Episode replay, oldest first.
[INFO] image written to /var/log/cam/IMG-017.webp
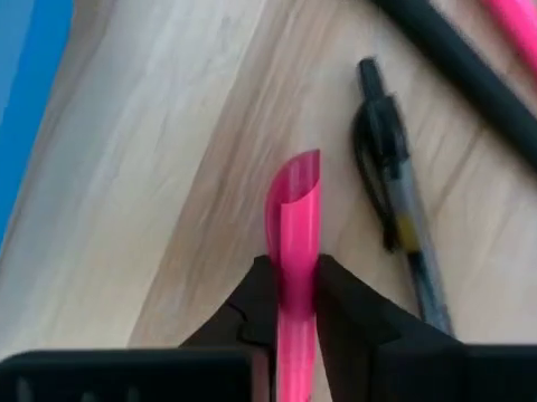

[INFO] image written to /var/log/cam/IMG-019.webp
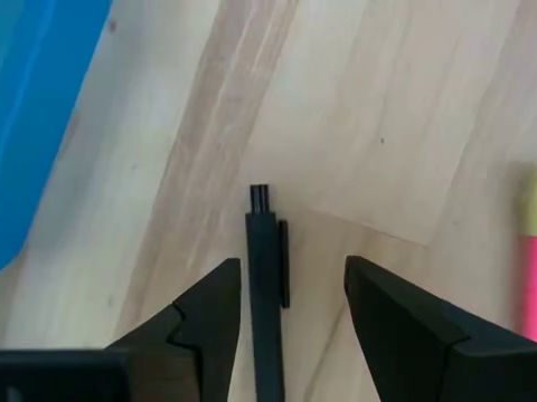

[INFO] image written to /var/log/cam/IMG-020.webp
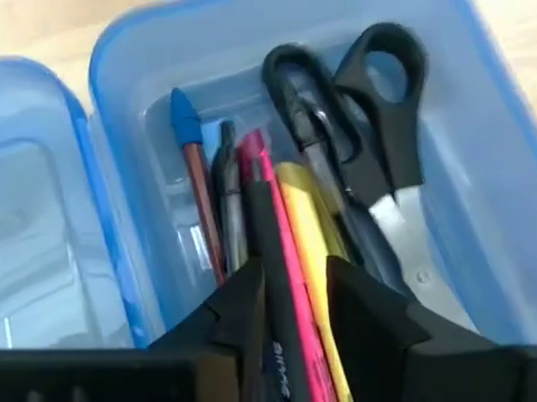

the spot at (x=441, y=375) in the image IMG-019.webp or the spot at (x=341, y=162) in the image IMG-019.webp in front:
The spot at (x=441, y=375) in the image IMG-019.webp
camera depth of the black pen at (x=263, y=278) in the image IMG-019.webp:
11.7 cm
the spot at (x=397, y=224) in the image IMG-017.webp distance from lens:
8.7 cm
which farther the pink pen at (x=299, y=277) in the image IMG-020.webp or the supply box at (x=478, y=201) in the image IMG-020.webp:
The supply box
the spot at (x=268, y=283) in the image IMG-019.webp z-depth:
11.7 cm
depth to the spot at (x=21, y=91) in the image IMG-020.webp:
12.2 cm
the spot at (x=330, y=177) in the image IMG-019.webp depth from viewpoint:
11.8 cm
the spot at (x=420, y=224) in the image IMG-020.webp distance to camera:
14.0 cm
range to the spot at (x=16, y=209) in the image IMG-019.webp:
10.5 cm
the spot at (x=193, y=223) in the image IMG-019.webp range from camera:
11.9 cm
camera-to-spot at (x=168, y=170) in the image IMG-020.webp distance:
13.9 cm
